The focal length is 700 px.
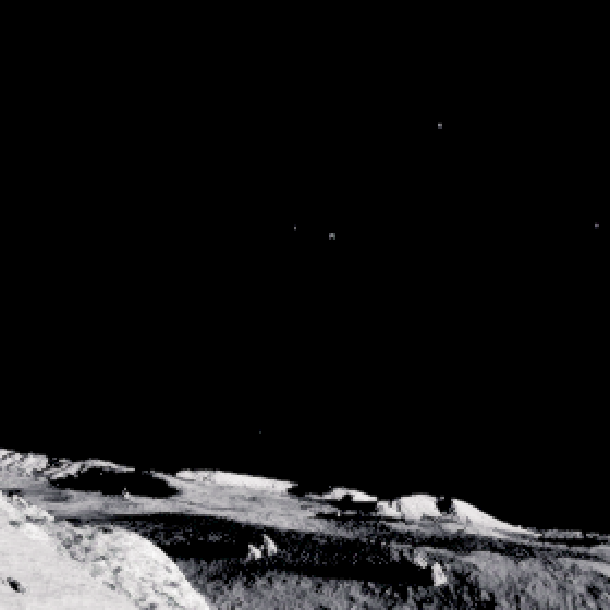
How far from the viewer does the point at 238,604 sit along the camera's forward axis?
7128 centimetres

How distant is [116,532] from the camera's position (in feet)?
87.4

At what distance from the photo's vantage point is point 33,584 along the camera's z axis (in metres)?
16.4

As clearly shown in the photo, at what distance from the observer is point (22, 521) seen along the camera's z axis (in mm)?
23916

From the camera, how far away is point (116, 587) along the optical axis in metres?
21.9
